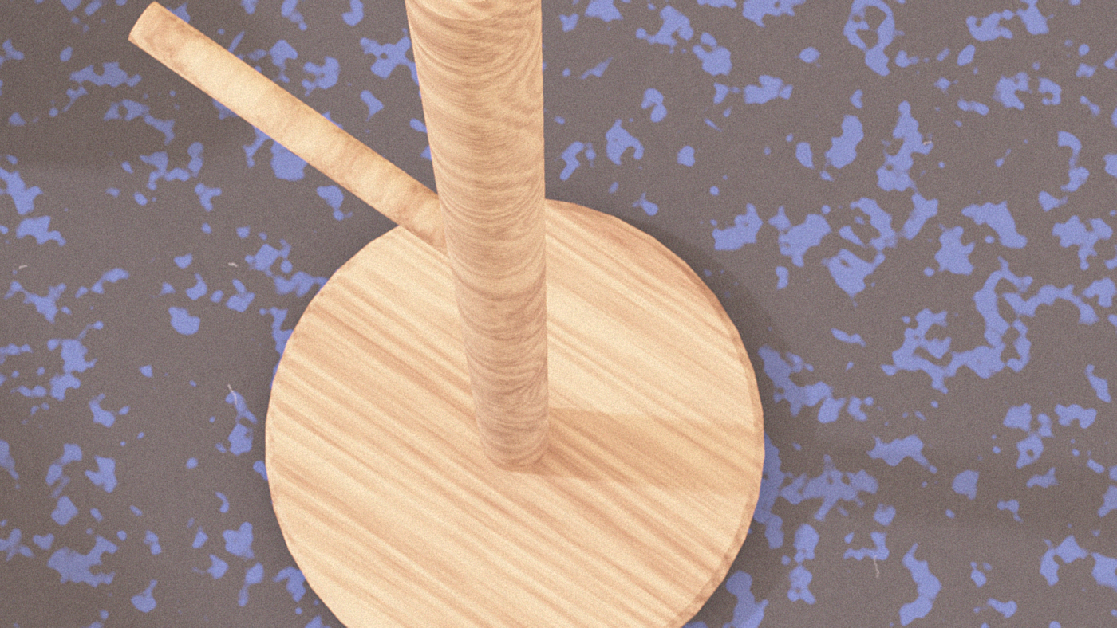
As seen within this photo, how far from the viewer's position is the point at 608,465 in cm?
86.1

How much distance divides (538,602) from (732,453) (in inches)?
2.82

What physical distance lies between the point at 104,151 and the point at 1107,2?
0.309 meters

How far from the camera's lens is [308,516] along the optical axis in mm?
858

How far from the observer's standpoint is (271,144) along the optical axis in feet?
2.932

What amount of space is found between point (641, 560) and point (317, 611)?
9.7cm

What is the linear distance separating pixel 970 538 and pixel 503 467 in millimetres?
140

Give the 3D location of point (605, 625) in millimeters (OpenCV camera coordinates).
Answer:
(14, 90, 852)

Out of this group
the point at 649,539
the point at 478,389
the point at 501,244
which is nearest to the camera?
the point at 501,244

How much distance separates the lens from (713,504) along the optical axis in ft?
2.817

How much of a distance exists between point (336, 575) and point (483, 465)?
53mm

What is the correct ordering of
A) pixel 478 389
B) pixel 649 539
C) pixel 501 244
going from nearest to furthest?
pixel 501 244
pixel 478 389
pixel 649 539

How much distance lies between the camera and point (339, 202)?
89.0 centimetres

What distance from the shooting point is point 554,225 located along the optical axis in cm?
87.5

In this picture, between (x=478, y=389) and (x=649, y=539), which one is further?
(x=649, y=539)

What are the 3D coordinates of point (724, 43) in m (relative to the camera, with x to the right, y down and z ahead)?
(0.051, -0.083, 0.900)

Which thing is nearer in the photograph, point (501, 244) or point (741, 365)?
point (501, 244)

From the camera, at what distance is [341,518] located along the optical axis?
858 millimetres

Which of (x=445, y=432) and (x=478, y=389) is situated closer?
(x=478, y=389)

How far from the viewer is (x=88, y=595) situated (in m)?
0.867

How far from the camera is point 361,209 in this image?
2.920 ft

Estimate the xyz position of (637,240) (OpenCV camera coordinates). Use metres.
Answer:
(0.024, -0.022, 0.874)

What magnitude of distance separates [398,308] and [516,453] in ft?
0.233
